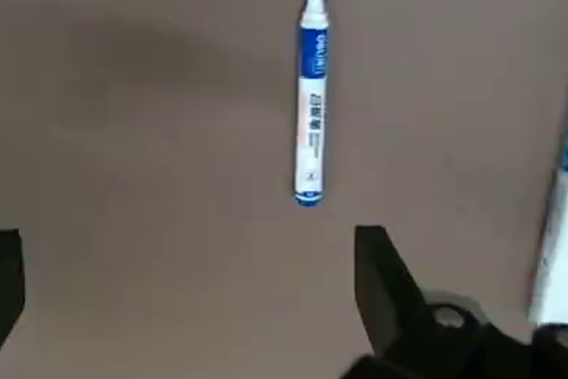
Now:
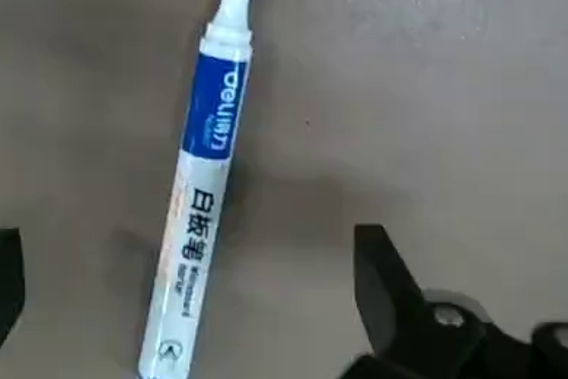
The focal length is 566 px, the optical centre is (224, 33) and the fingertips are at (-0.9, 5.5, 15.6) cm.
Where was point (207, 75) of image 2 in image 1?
[308, 38]
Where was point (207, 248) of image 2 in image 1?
[321, 124]
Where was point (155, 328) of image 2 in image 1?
[302, 164]
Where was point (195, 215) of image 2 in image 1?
[313, 107]
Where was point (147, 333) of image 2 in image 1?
[298, 167]
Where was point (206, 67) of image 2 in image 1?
[306, 34]
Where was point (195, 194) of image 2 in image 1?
[311, 97]
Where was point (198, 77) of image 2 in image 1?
[301, 40]
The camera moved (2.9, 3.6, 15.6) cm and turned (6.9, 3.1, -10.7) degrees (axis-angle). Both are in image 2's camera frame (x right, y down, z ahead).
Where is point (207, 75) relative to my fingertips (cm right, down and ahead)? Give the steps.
Same point in image 1: (308, 38)
Lens distortion: small
With the camera's turn undone = (308, 38) rotated by (-6.9, -3.1, 10.7) degrees = (269, 119)
Shift in x = 269 - 207 = 62 px
Pixels from centre = 269 - 224 = 45 px
Depth = (focal length * move right - pixels from centre * move ahead) / shift = (566 * 2.9 - 45 * 15.6) / 62 = (1641.4 - 702) / 62 = 939.4 / 62 = 15.2 cm
Right of the camera = (x - centre x) * depth / focal length = (207 - 224) * 15.2 / 566 = -0.5 cm
Down from the camera = (y - centre y) * depth / focal length = (75 - 33) * 15.2 / 566 = 1.1 cm
From the fingertips = (right, down, depth) - fingertips = (-0.5, 1.1, 15.2) - (-0.9, 5.5, 15.6) = (0.4, -4.4, -0.4) cm
Between the fingers? no
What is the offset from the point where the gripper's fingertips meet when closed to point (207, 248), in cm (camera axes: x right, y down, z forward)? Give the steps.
Same point in image 1: (321, 124)
Lens distortion: small
With the camera's turn undone = (321, 124) rotated by (-6.9, -3.1, 10.7) degrees = (267, 209)
Shift in x = 267 - 207 = 60 px
Pixels from centre = 267 - 224 = 43 px
Depth = (focal length * move right - pixels from centre * move ahead) / shift = (566 * 2.9 - 43 * 15.6) / 60 = (1641.4 - 670.8) / 60 = 970.6 / 60 = 16.2 cm
Right of the camera = (x - centre x) * depth / focal length = (207 - 224) * 16.2 / 566 = -0.5 cm
Down from the camera = (y - centre y) * depth / focal length = (248 - 33) * 16.2 / 566 = 6.2 cm
From the fingertips = (right, down, depth) - fingertips = (-0.5, 6.2, 16.2) - (-0.9, 5.5, 15.6) = (0.4, 0.7, 0.6) cm
Between the fingers? yes
